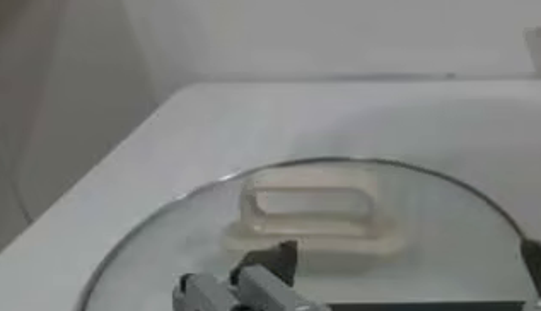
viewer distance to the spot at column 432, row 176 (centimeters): 44.6
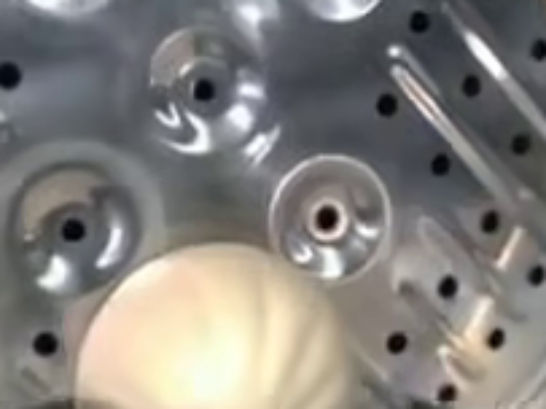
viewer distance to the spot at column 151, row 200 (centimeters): 26.6
